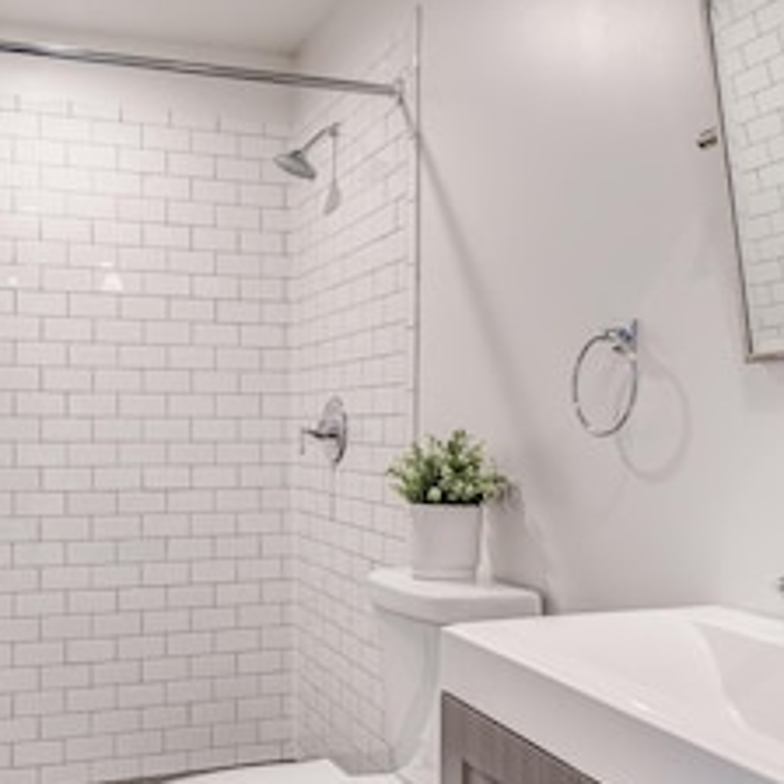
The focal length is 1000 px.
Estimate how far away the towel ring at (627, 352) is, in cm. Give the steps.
Endpoints: (604, 327), (604, 439)
Physical size ≈ 20.0 cm
Size in pixels = 439 - 327 = 112 px
Depth = focal length · physical size / size in pixels = 1000 · 20.0 / 112 = 178.6 cm
